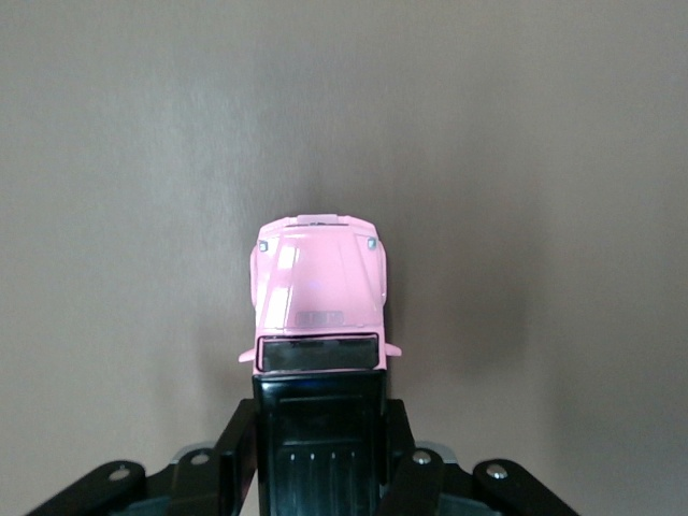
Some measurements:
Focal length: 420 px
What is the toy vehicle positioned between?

Two black gripper fingers

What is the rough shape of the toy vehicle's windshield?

Rectangle

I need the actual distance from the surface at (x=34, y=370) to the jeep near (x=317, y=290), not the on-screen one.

12.4 centimetres

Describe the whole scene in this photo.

A pink toy vehicle with a dark windshield and a black roof sits between the black fingers of a gripper at the bottom of the view. The background is a plain grey surface with a soft sheen and faint shadows. No other objects are visible.

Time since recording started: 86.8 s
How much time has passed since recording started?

86.8 seconds have passed since recording started.

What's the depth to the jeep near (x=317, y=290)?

14.1 centimetres

